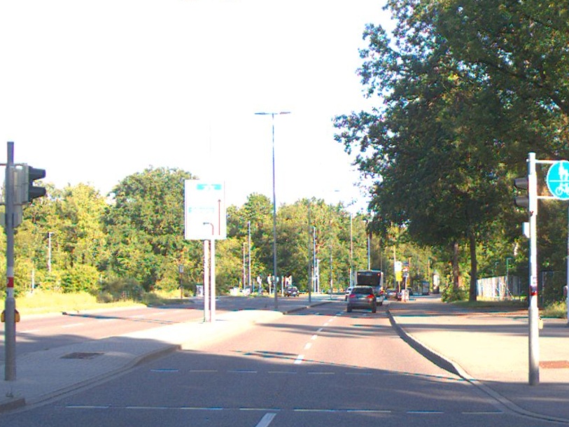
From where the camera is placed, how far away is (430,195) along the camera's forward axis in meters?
66.7

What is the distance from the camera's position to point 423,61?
66937mm

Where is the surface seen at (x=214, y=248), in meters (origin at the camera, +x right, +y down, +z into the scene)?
(-2.69, 1.31, 44.24)

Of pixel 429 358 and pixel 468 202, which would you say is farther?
pixel 468 202

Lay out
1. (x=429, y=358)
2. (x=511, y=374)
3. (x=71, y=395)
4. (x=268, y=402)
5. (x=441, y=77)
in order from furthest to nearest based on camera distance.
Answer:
(x=441, y=77) > (x=429, y=358) > (x=511, y=374) > (x=71, y=395) > (x=268, y=402)

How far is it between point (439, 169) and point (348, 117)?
30.4 feet

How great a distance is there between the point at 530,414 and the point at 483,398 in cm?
225

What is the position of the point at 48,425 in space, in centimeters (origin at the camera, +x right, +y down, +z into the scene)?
(-252, 217, 1229)

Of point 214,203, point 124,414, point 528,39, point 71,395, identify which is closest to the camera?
point 124,414

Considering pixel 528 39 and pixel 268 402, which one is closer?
pixel 268 402

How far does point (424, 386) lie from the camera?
17.7m

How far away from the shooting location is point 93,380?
18.5 metres

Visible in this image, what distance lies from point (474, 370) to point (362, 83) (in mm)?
53700

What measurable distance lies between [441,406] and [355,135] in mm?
57786

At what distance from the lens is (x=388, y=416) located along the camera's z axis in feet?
43.7

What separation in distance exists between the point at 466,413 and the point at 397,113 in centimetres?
5452

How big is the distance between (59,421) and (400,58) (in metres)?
63.1

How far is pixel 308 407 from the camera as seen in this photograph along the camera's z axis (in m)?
14.3

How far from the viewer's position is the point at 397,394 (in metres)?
16.3

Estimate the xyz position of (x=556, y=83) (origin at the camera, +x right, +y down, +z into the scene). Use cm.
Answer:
(1207, -551, 4971)

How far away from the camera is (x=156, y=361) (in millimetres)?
23231

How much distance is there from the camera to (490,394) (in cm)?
1630

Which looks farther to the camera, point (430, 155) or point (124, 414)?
point (430, 155)
